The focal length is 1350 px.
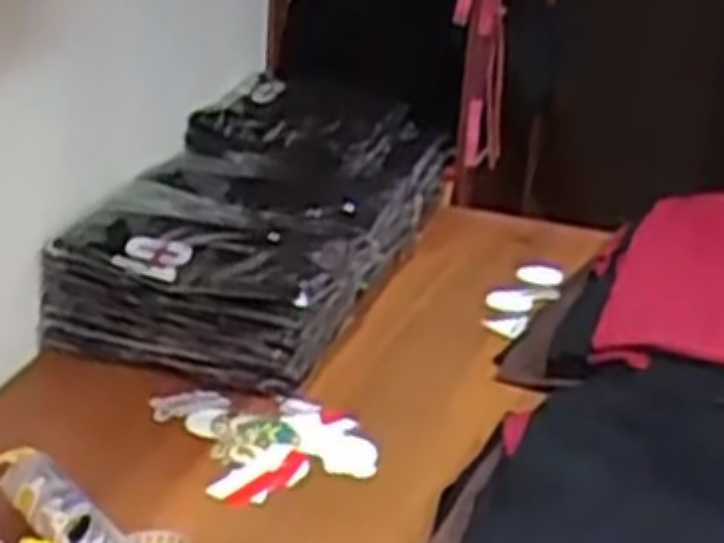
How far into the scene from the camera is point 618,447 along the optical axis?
1306 millimetres

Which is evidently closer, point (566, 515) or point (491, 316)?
point (566, 515)

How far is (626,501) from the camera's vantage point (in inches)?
50.03

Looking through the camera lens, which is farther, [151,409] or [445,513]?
[151,409]

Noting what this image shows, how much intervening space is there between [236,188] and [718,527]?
71.3 cm

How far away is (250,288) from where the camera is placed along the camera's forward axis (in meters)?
1.416

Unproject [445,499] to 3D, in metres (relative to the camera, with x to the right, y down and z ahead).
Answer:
(0.076, 0.211, 1.262)

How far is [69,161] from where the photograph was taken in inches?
58.52

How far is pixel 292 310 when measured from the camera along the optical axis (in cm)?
141.0

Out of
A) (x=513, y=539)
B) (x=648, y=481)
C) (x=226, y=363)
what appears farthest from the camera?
(x=226, y=363)

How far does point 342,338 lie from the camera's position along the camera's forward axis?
1582 mm

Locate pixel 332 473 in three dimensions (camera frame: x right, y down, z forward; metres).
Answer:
(-0.029, 0.197, 1.324)

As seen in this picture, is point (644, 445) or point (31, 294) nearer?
point (644, 445)

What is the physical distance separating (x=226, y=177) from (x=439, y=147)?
1.646 feet

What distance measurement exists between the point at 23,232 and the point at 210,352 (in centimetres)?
24.6

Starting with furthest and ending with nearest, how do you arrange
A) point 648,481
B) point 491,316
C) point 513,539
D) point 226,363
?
point 491,316, point 226,363, point 648,481, point 513,539

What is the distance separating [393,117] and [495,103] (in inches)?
8.48

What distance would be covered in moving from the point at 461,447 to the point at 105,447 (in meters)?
0.362

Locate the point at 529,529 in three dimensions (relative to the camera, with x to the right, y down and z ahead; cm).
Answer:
(14.1, 21.8, 116.1)

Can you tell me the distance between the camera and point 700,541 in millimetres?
1272

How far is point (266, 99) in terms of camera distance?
186.5cm

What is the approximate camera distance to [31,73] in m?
1.372

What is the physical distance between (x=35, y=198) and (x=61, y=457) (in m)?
0.289
